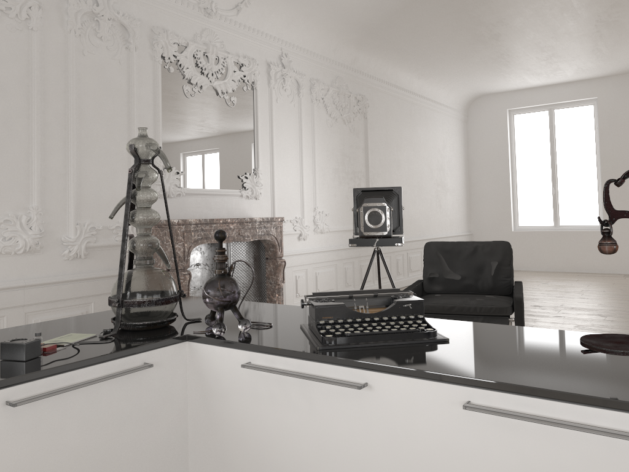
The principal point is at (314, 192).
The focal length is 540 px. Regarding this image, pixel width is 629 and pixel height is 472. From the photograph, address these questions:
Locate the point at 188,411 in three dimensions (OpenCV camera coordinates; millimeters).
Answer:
(-377, 654, 1622)

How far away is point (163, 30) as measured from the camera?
17.3ft

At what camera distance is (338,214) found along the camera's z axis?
7728mm

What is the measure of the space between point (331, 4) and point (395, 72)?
9.25 ft

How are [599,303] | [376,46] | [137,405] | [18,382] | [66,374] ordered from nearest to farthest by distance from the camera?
[18,382], [66,374], [137,405], [599,303], [376,46]

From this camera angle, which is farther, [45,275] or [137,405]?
[45,275]

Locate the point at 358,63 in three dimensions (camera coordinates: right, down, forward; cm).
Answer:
(67, -197, 829)

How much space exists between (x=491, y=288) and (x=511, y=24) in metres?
4.25

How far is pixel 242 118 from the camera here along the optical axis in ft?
20.3

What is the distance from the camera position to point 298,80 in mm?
7026

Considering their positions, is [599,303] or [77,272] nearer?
[77,272]

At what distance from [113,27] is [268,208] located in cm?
265

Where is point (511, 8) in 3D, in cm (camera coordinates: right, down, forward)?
(251, -234, 690)

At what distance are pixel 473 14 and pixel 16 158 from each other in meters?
5.65

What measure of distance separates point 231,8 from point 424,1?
7.70ft

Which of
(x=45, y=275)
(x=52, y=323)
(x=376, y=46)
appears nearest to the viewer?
(x=52, y=323)

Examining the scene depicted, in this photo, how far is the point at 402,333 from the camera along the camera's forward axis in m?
1.45

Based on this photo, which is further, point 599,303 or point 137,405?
point 599,303

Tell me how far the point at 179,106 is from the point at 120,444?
438 cm

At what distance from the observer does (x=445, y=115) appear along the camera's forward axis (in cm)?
1117

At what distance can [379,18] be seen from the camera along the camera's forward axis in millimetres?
7153

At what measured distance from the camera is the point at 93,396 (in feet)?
4.51

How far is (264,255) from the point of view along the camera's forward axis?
19.5 ft
